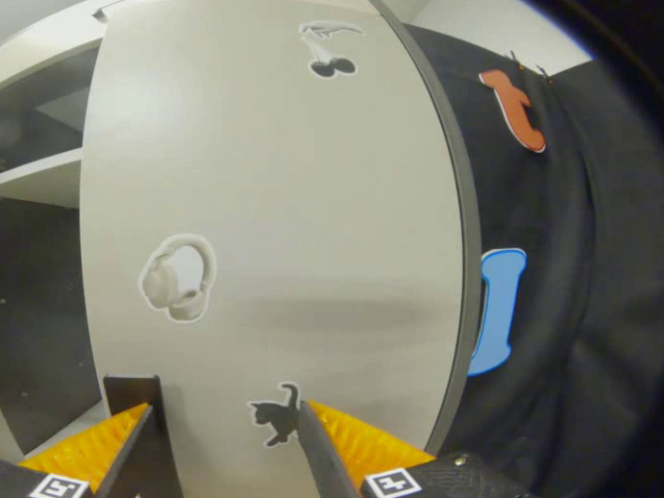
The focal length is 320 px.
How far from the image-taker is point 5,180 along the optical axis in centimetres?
18.3

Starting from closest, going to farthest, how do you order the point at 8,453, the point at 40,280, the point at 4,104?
the point at 8,453, the point at 4,104, the point at 40,280

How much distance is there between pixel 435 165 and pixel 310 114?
0.301ft

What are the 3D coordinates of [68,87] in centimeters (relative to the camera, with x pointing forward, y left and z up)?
(23.7, 30.0, 25.9)

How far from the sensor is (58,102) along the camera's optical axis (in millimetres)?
263

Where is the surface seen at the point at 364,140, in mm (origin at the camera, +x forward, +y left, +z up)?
(187, -25, 77)

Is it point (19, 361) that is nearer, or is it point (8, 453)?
point (8, 453)

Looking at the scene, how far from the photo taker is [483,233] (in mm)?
568

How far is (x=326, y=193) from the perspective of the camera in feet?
0.579

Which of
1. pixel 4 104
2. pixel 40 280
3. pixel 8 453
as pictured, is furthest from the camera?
pixel 40 280

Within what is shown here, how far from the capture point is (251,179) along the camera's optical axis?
0.540 ft

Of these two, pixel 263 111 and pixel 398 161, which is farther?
pixel 398 161

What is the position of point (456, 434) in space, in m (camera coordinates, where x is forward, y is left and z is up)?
(0.596, -0.359, -0.475)

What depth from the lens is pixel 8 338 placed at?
210 mm

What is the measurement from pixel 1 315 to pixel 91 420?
29.2 cm

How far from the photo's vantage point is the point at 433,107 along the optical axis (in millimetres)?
210

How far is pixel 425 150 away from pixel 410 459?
198 mm

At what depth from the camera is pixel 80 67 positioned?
0.210 meters

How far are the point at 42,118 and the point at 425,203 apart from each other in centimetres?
54.0

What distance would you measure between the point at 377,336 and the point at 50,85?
46.6cm

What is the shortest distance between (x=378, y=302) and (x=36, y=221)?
1.567 ft

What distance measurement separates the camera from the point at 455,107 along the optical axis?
21.43 inches

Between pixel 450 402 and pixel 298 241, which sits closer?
pixel 298 241
